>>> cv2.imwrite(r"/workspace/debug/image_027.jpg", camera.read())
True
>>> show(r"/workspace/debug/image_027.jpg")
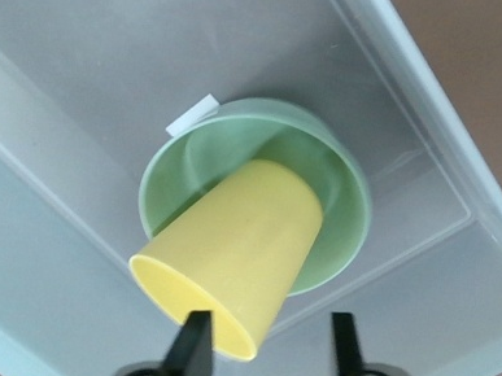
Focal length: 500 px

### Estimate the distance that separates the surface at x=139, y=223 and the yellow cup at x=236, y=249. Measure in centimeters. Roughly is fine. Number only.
12

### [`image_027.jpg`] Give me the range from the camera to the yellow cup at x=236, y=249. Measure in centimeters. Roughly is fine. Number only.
24

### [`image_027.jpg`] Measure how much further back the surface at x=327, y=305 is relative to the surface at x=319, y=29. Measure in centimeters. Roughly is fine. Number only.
10

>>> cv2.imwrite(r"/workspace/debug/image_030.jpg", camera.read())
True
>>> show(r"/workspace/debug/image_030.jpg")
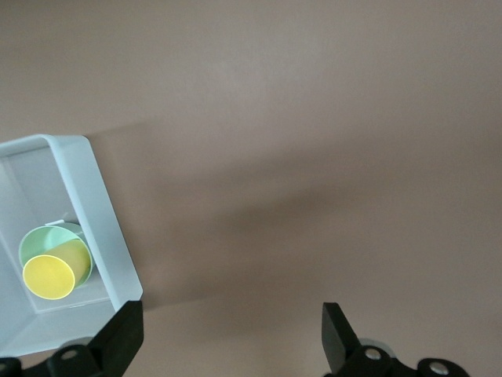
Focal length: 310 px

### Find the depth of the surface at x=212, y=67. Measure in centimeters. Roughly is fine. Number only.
45

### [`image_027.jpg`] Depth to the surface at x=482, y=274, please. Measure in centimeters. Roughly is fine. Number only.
30

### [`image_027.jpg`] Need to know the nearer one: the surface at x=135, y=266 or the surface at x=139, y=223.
surface at x=135, y=266

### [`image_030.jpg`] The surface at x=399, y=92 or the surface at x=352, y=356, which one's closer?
surface at x=352, y=356

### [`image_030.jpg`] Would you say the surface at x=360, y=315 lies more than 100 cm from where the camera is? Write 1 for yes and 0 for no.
0

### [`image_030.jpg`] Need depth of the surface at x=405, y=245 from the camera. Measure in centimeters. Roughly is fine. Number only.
53

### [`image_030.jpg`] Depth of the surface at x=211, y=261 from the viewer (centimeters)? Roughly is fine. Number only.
54

